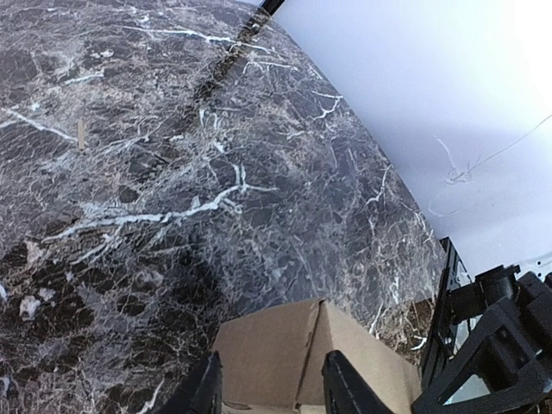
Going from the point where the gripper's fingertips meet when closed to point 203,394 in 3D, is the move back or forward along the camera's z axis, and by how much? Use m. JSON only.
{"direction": "back", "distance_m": 0.026}

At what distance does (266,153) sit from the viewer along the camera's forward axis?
0.335m

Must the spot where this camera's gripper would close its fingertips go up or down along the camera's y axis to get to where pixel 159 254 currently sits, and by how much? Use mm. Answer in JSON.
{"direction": "up", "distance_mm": 20}

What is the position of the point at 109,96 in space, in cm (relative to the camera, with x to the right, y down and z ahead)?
(-14.9, -10.5, 23.6)

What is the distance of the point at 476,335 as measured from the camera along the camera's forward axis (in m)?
0.134

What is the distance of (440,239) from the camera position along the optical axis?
63.9 cm

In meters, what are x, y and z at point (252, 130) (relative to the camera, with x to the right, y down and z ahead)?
(-0.019, -0.091, 0.339)

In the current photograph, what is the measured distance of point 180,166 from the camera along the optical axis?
0.254 m

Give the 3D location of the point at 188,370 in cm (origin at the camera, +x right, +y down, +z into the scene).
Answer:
(-5.5, 11.2, 17.8)

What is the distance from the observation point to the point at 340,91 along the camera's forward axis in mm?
614

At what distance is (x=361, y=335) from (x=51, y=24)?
1.312ft

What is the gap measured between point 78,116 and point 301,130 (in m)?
0.289

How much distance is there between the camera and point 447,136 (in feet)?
1.761

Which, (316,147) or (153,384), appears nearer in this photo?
(153,384)

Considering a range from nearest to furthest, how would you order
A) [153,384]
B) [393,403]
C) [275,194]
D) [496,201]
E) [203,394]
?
[203,394] < [393,403] < [153,384] < [275,194] < [496,201]

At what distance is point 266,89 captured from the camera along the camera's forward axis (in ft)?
1.325

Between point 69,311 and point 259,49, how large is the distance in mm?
467

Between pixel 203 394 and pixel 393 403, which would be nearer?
pixel 203 394

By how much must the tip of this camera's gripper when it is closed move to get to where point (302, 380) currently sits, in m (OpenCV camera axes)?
(0.010, 0.012, 0.008)

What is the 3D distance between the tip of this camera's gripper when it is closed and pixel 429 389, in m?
0.113

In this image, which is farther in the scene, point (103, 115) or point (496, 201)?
point (496, 201)

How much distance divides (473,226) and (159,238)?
0.672 meters

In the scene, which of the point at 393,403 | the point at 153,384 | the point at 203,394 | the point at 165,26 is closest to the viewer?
the point at 203,394

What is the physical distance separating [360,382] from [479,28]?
0.659 meters

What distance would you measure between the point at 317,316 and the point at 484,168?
0.608 meters

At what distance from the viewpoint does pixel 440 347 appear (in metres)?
0.389

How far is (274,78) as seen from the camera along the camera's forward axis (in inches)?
17.19
